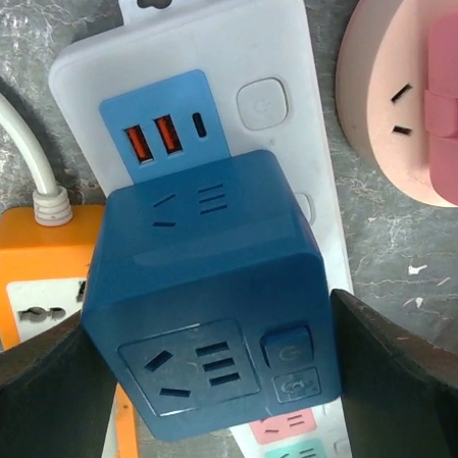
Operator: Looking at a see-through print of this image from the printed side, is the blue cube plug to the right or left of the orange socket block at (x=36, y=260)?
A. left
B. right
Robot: B
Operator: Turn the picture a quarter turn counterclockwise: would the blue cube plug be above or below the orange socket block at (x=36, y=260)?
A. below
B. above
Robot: B
